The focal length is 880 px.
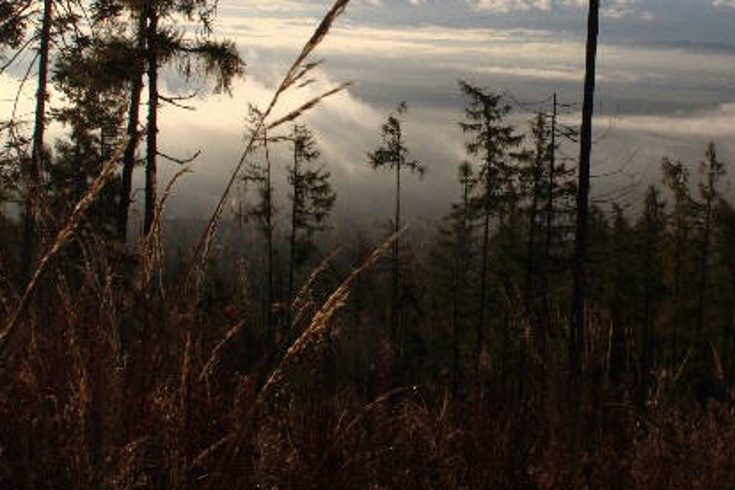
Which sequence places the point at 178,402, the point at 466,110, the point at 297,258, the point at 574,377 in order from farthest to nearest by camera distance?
1. the point at 297,258
2. the point at 466,110
3. the point at 574,377
4. the point at 178,402

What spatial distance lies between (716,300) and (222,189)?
42.8 metres

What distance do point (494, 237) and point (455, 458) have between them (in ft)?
116

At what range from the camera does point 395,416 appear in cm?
412

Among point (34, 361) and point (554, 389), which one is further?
point (554, 389)

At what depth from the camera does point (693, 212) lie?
40.2 metres

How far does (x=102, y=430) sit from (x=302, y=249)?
36637 millimetres

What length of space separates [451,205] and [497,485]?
3685 cm

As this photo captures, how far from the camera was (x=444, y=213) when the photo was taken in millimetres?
40105

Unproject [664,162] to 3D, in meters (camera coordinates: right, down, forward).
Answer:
(12.22, -3.36, 34.89)

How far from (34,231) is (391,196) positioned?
33.7 meters

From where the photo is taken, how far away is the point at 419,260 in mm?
61118

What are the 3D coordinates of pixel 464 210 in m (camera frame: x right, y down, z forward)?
(4.31, -1.57, 38.32)

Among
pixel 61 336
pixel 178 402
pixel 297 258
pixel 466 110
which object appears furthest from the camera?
pixel 297 258

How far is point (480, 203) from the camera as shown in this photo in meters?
32.1

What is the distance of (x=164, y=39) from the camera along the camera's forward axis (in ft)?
59.8

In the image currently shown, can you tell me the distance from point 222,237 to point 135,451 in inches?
25.3

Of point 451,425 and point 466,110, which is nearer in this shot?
point 451,425

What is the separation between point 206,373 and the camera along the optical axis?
223 cm

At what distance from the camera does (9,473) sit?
96.0 inches

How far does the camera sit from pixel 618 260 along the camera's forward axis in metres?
42.9

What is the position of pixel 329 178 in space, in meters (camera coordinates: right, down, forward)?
(-1.58, -3.10, 40.29)

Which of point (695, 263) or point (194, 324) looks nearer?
point (194, 324)
